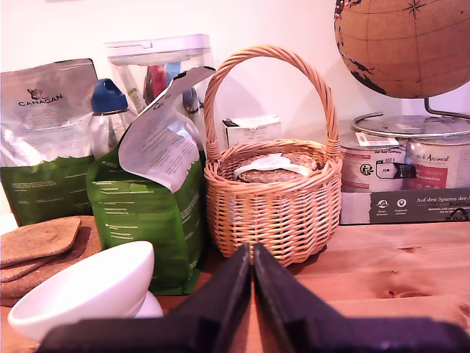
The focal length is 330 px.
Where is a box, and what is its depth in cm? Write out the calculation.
Position in the image: (429, 205)
Endpoints: (404, 190), (405, 222)
Apparent size = sqrt((405 - 404)^2 + (222 - 190)^2) = 32 px
Actual size ≈ 4.9 cm
Depth = focal length * actual size / apparent size = 330 * 4.9 / 32 = 50.5 cm
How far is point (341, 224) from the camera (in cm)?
51.6
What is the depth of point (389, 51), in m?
0.475
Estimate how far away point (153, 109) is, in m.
0.335
